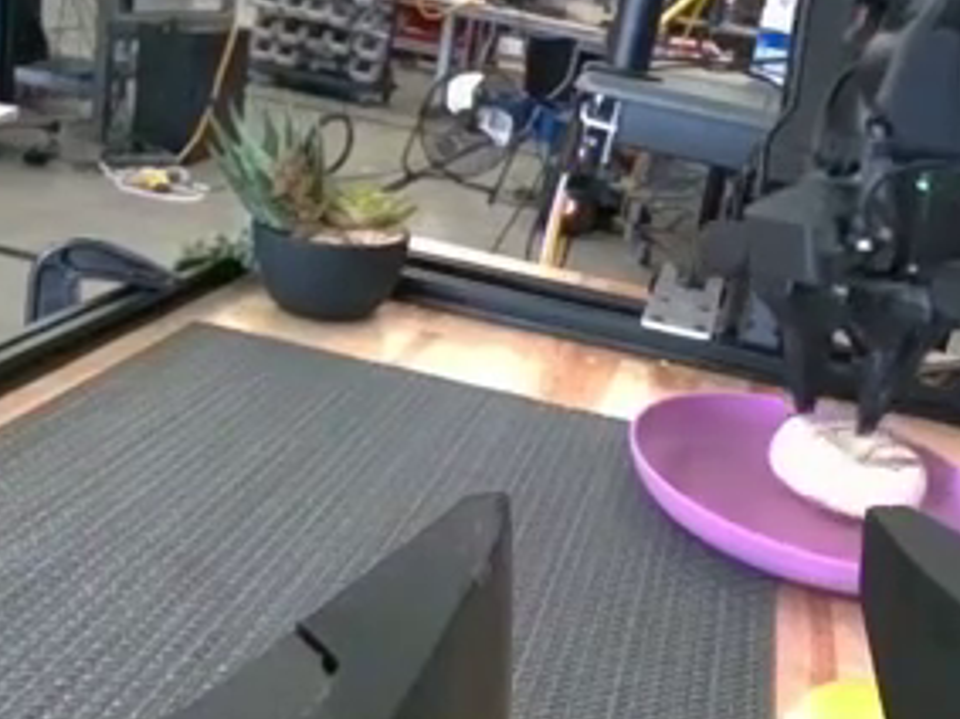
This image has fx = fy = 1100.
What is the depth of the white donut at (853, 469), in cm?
59.9
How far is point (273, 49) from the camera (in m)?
4.69
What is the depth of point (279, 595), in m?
0.43
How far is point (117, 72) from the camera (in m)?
4.17
